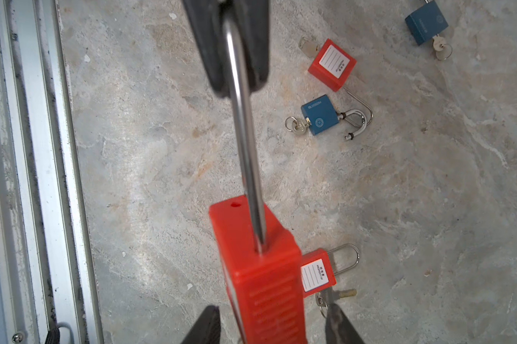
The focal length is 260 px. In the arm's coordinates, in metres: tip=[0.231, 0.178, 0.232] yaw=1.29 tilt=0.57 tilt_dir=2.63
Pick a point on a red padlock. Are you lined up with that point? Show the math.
Red padlock: at (272, 319)
Spot straight below the gripper: (262, 321)
Error right in the image ~ -0.001 m
Error up in the image ~ 0.009 m
Image right, in the arm's axes = (cos(yaw), sin(yaw)) = (cos(1.29), sin(1.29)) = (0.277, 0.961)
Image up, in the arm's axes = (-sin(yaw), cos(yaw)) = (-0.961, 0.277)
Move = error right * image right + error up * image up = -0.001 * (0.277, 0.961) + 0.009 * (-0.961, 0.277) = (-0.009, 0.002) m
Target = tip + move = (0.231, 0.178) + (-0.009, 0.002) = (0.222, 0.180) m
Distance to move = sqrt((-0.009)**2 + 0.002**2) = 0.009 m
Lined up (within 0.02 m)? 0.009 < 0.02, so yes
